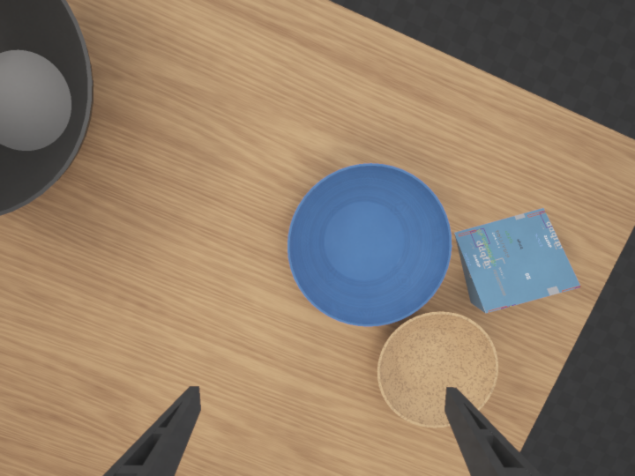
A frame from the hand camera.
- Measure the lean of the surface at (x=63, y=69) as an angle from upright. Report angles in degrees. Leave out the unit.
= 43
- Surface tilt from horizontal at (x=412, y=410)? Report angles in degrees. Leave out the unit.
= 54
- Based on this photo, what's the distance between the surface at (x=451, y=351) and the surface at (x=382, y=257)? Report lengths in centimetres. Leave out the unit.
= 12
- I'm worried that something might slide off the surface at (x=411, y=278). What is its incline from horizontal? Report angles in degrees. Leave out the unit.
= 43
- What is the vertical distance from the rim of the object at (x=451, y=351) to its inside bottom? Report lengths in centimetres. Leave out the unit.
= 3
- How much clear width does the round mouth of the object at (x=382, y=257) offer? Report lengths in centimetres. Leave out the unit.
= 14
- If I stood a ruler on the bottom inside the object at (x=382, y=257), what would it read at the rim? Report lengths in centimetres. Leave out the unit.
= 4
